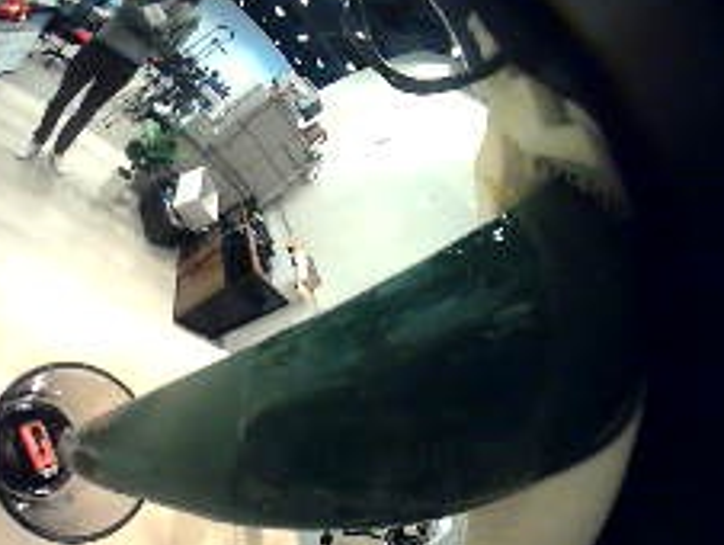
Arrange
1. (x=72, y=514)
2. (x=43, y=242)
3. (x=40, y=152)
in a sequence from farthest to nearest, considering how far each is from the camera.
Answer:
1. (x=40, y=152)
2. (x=43, y=242)
3. (x=72, y=514)

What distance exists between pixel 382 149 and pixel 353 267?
1.232 m

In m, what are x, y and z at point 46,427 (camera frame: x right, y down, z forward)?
(-0.289, 0.150, 0.053)

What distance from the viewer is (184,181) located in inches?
57.37

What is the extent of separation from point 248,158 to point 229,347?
5.128ft

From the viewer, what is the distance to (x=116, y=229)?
3.402 ft

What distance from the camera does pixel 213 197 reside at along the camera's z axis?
1.693 meters

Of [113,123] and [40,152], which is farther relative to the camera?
[113,123]

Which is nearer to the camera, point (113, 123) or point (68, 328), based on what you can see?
point (68, 328)

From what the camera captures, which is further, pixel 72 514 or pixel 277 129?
pixel 277 129

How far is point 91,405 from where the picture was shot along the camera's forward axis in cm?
8.4

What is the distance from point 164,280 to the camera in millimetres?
1322

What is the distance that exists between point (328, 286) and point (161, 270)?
1.224 m

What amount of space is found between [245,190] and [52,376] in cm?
219.4

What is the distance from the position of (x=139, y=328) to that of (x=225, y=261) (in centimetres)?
120.8

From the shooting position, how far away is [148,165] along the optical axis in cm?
119.6

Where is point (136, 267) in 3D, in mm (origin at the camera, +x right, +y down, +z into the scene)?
(-1379, -115, 1080)

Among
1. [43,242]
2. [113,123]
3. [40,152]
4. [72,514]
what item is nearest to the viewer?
[72,514]

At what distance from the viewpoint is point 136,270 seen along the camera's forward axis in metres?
1.068

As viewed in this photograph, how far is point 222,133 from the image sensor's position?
61.48 inches

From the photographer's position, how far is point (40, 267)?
14.8cm

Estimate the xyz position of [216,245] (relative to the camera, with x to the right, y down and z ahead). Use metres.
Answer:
(-0.964, -0.233, 1.484)

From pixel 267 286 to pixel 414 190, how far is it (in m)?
1.260
